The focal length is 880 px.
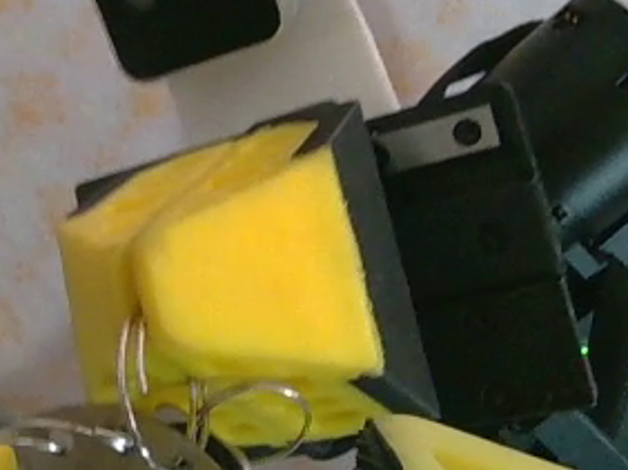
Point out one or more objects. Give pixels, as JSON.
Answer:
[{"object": "keyring", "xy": [136, 370]}]

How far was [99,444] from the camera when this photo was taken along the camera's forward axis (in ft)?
0.38

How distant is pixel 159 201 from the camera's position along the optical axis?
0.472ft

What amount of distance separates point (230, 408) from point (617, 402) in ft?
0.56

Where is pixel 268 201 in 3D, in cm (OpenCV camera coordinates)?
(-0.7, -0.5, 12.7)

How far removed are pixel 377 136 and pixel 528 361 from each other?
0.181ft

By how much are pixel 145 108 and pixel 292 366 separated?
0.56m

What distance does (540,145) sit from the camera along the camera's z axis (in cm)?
25.1

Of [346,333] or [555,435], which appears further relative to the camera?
[555,435]

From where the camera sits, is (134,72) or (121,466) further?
(134,72)

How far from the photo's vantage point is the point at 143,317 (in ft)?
0.39

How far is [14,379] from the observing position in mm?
748

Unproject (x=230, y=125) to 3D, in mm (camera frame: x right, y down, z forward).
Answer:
(-21, -27, 213)

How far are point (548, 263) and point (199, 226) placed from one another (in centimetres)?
8.7

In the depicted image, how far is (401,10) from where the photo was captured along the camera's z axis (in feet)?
2.09

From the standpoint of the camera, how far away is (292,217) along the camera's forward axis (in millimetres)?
128

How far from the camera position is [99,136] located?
667 millimetres

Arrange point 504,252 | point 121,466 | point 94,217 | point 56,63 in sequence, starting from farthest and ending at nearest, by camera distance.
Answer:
1. point 56,63
2. point 504,252
3. point 94,217
4. point 121,466
